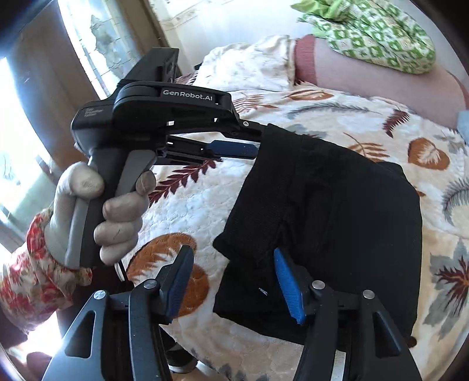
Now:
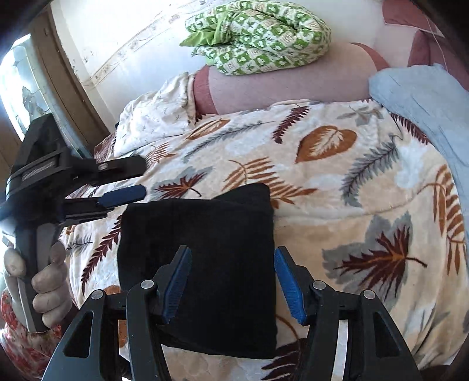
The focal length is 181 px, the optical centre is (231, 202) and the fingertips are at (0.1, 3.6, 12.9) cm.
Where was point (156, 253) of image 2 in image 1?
[307, 202]
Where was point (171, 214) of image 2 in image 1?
[336, 158]
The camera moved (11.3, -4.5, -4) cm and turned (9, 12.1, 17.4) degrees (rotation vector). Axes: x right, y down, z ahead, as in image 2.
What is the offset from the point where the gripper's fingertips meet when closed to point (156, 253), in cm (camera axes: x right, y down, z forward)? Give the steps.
Same point in image 1: (307, 202)
Lens distortion: too large to triangulate
Estimated depth ≈ 17.5 cm
Right of the camera ≈ -8.1 cm
Down from the camera ≈ 5.4 cm
Offset = (right, down, depth) - fingertips = (-8.1, 5.4, 17.5) - (0.1, 3.6, 12.9) = (-8.2, 1.8, 4.6) cm
Between the fingers? no
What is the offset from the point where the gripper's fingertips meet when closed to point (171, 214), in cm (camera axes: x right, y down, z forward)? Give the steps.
Same point in image 1: (336, 158)
Lens distortion: too large to triangulate
Estimated depth ≈ 19.3 cm
Right of the camera ≈ -6.8 cm
Down from the camera ≈ 1.4 cm
Offset = (right, down, depth) - fingertips = (-6.8, 1.4, 19.3) - (0.1, 3.6, 12.9) = (-6.9, -2.2, 6.4) cm
Between the fingers? no
